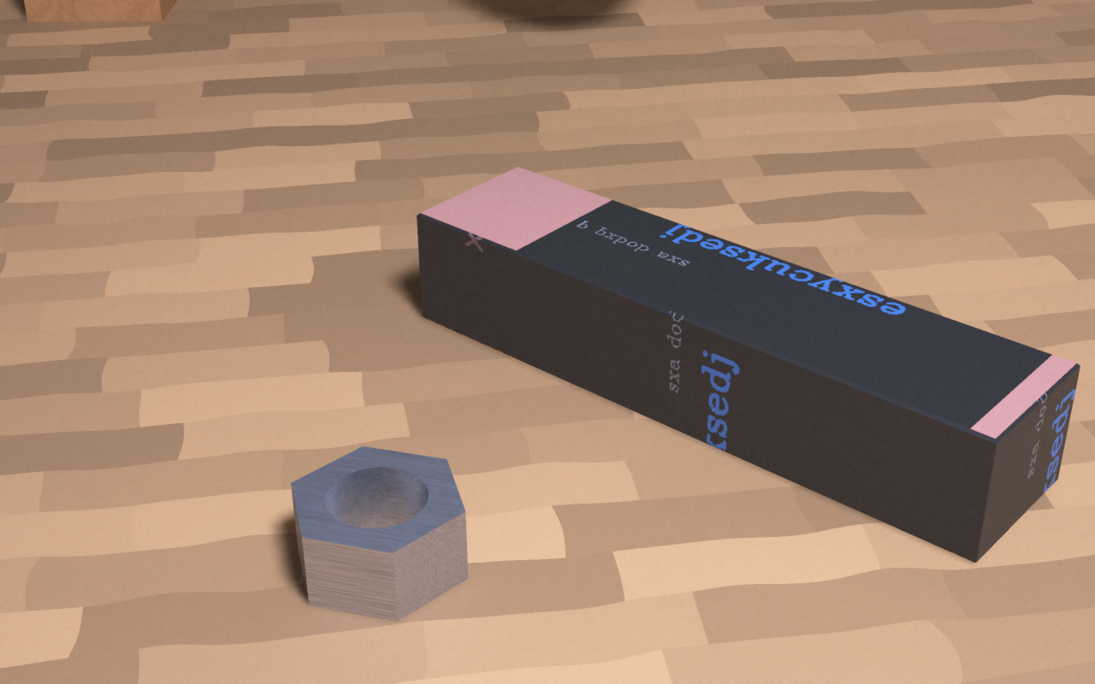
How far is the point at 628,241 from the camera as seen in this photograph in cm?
44.9

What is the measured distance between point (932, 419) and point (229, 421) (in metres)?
0.192

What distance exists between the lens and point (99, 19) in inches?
28.72

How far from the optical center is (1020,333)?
1.558 feet

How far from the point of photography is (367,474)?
1.247ft

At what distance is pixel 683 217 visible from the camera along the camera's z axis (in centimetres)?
54.6

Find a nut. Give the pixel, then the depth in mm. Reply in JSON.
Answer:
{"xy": [381, 556], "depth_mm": 352}

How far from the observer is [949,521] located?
1.240 feet

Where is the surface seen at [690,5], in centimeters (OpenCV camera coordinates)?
(6.9, -16.2, 74.7)

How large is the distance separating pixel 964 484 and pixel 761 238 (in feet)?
0.582

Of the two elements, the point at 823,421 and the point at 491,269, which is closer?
the point at 823,421

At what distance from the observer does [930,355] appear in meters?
0.393

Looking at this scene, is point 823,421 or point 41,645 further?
point 823,421

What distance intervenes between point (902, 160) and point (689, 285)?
0.641 feet

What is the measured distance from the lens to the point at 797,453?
40.2cm

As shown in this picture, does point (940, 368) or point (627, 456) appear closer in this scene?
point (940, 368)

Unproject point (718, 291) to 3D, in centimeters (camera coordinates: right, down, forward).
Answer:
(4.7, -1.4, 42.2)

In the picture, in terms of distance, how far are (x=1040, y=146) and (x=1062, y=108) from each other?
0.143 ft
